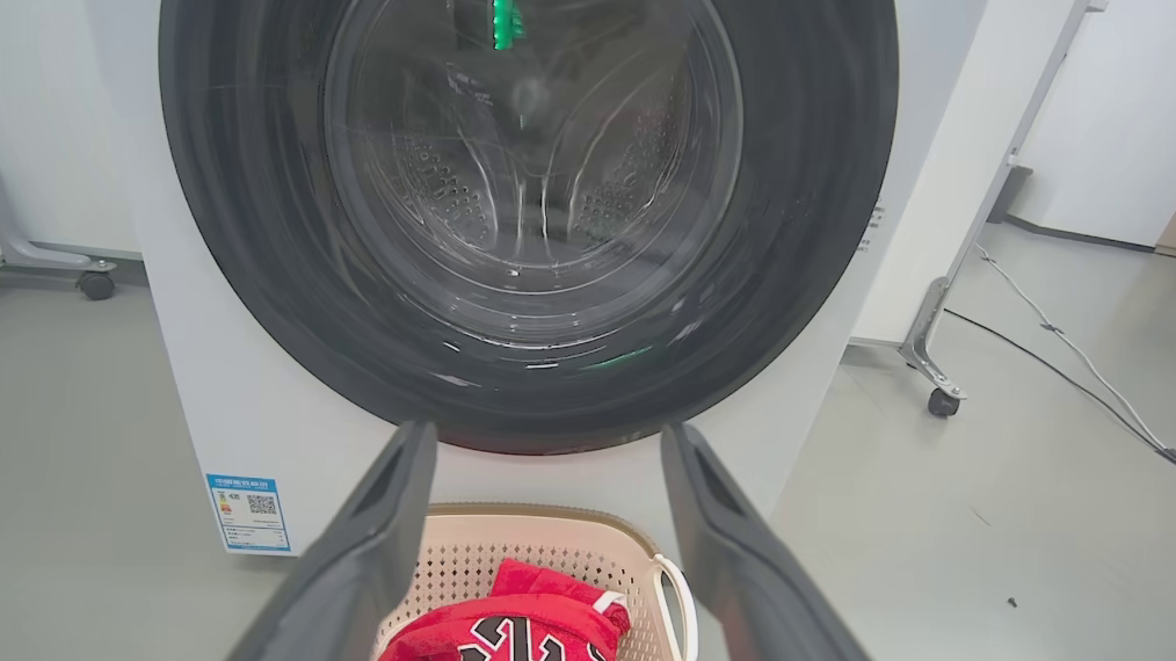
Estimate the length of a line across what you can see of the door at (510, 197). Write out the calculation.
Actual size ≈ 46.9 cm
Endpoints: (186, 197), (877, 197)
Apparent size = 877 − 186 = 691 px
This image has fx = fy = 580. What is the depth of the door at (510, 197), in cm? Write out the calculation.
Distance = focal length × actual size ÷ apparent size = 580 × 46.9 ÷ 691 = 39.4 cm
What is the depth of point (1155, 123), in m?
2.40
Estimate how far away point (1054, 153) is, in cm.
255.0
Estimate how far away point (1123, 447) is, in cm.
106.6
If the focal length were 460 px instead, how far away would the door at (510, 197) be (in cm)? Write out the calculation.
Distance = focal length × actual size ÷ apparent size = 460 × 46.9 ÷ 691 = 31.2 cm
